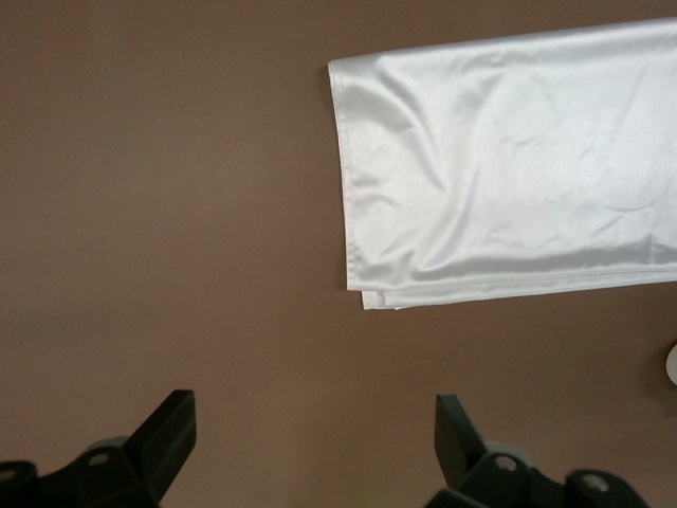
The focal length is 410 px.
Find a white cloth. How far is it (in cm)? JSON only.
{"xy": [509, 164], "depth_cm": 56.8}
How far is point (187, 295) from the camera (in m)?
0.612
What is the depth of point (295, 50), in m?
0.548
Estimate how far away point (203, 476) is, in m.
0.667
